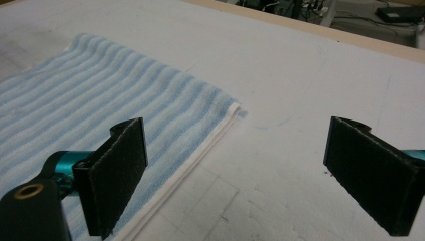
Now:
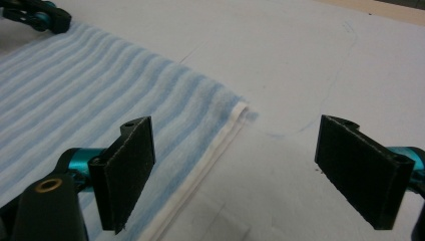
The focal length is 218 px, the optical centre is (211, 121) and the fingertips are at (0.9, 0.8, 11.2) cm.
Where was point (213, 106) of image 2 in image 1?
[214, 106]
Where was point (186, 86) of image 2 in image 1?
[193, 91]
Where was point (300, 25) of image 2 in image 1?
[282, 47]
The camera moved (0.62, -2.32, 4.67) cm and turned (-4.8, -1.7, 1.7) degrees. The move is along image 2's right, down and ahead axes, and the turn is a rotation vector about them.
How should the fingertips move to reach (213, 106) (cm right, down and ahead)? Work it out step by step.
In image 1: (214, 106)
Lens distortion: small
With the camera's turn undone = (214, 106) rotated by (4.8, 1.7, -1.7) degrees = (220, 87)
Shift in y = 87 − 106 = -19 px
Pixels from centre = 87 − 121 = -34 px
Depth = (focal length × move down − pixels from centre × move ahead) / shift = (218 × (-2.32) − (-34) × 4.67) / (-19) = (-505.76 − (-158.78)) / (-19) = -346.98 / (-19) = 18.3 cm
Right of the camera = (x − centre x) × depth / focal length = (213 − 211) × 18.3 / 218 = 0.2 cm
Down from the camera = (y − centre y) × depth / focal length = (106 − 121) × 18.3 / 218 = -1.3 cm
Offset = (right, down, depth) − fingertips = (0.2, -1.3, 18.3) − (0.9, 0.8, 11.2) = (-0.7, -2.1, 7.1) cm
Would closing now pinch that exact spot? no
